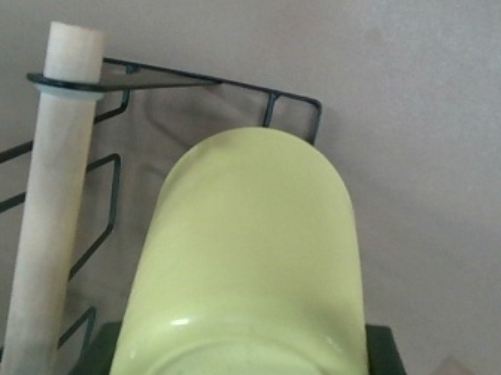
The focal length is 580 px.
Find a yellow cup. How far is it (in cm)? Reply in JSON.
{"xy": [240, 372], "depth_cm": 11.9}
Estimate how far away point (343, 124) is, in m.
0.311
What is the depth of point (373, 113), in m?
0.309
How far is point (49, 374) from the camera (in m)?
0.156
